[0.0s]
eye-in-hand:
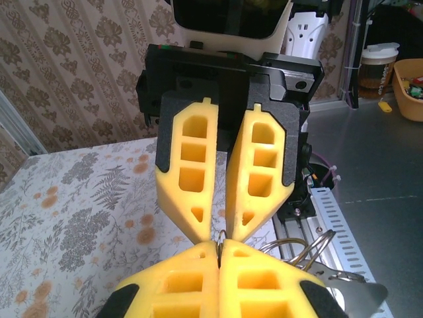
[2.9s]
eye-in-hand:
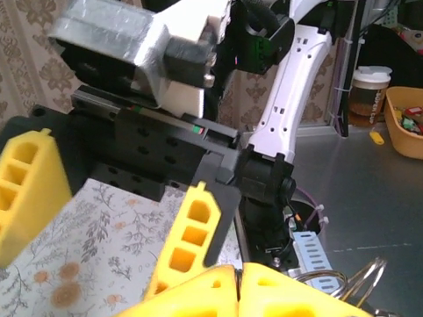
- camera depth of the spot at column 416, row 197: 62.7 cm
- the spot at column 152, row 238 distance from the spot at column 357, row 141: 51.6 cm
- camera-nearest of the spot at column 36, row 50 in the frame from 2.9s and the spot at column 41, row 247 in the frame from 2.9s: the spot at column 41, row 247 in the frame from 2.9s
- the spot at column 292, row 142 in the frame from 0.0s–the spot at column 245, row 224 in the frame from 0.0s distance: 4.4 cm
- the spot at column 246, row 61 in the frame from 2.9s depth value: 28.0 cm
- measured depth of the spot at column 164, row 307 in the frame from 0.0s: 5.9 cm
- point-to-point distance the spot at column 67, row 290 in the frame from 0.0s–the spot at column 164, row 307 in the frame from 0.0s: 51.7 cm
